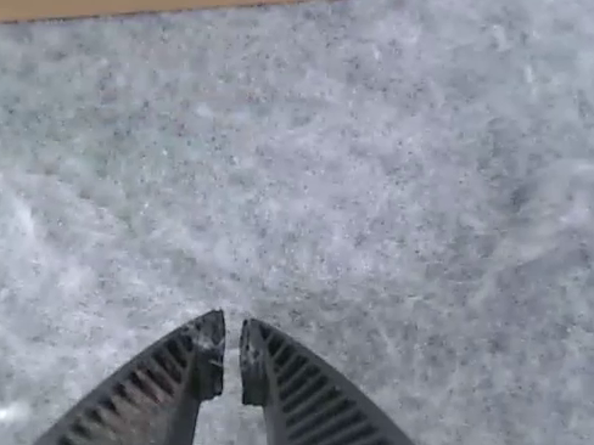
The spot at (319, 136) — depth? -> 166 mm
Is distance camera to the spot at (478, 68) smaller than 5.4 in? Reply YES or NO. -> NO
